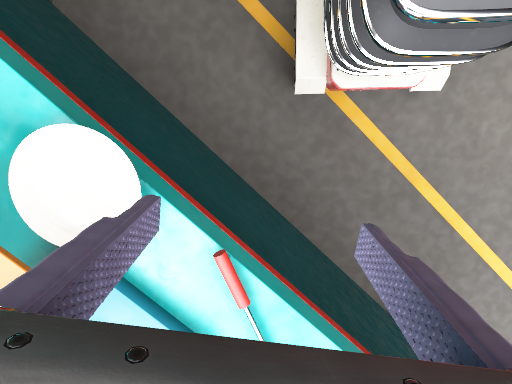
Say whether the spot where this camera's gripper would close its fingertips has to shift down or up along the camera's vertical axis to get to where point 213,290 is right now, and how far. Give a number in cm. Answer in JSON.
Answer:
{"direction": "down", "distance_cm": 14.1}

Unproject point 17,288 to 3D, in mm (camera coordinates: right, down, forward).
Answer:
(-72, 29, 97)

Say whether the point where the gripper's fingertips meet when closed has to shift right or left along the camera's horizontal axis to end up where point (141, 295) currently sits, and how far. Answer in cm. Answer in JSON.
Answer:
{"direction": "left", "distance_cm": 18.9}

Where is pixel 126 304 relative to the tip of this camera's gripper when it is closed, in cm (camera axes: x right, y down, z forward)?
(-22.0, 16.7, 32.9)

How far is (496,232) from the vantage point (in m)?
1.352

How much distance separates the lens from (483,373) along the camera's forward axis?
0.074 m

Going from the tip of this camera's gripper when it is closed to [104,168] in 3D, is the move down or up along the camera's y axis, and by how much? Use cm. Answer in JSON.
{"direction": "up", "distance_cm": 5.7}

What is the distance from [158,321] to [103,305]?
10.7cm

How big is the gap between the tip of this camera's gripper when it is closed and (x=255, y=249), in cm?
57.1

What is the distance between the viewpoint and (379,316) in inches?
48.02

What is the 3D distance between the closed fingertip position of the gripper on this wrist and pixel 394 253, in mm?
82

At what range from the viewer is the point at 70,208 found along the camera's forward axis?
1.580 feet

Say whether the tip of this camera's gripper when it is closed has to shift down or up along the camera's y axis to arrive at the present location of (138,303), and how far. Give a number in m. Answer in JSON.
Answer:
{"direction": "down", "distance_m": 0.153}

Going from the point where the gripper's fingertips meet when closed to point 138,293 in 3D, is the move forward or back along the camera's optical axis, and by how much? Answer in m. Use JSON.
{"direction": "forward", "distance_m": 0.312}

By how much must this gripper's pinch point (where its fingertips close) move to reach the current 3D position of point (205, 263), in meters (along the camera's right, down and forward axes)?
(-0.084, 0.093, 0.310)

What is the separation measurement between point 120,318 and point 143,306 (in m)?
0.073

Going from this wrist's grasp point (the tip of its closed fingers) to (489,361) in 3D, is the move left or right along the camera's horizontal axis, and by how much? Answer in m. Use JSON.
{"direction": "right", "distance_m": 0.067}

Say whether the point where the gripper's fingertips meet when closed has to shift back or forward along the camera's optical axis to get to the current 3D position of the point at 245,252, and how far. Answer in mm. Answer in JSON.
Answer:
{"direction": "forward", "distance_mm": 358}

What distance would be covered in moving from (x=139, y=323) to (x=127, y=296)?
79 mm

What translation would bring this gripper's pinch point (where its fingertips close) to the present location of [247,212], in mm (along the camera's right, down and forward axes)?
(-28, 39, 743)
